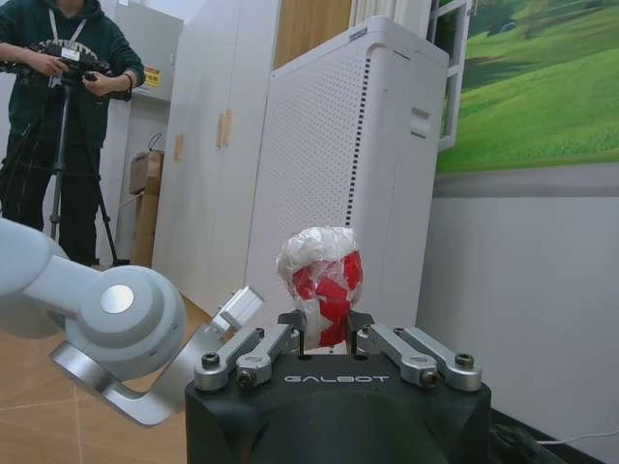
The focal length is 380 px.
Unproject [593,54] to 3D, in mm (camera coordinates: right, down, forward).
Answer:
(744, -466, 971)

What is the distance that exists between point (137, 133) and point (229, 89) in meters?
1.636

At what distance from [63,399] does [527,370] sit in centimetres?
125.2

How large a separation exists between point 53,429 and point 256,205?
842mm

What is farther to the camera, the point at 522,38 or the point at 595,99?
the point at 522,38

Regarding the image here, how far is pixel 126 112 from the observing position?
297.4 centimetres

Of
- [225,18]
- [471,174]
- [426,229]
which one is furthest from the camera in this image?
[225,18]

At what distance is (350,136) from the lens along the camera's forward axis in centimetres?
94.3

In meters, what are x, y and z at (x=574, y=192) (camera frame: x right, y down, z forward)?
(0.702, -0.109, 0.976)

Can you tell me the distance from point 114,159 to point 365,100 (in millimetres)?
2639

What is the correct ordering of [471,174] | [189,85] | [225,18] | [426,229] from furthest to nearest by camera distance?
[189,85]
[225,18]
[471,174]
[426,229]

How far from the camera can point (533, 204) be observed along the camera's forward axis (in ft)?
3.485

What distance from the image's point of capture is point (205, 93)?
6.635 feet

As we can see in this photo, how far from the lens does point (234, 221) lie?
5.096 ft

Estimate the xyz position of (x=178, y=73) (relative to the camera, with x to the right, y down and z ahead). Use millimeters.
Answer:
(-874, -1105, 2582)

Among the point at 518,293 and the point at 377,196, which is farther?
the point at 518,293

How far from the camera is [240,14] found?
171.5 centimetres

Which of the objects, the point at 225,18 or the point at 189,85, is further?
the point at 189,85

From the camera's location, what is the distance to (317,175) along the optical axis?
104.5 centimetres

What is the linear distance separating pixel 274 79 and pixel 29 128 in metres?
1.342

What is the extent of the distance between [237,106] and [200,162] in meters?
0.463

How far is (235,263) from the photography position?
150.6cm

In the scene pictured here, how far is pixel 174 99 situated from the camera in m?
2.599
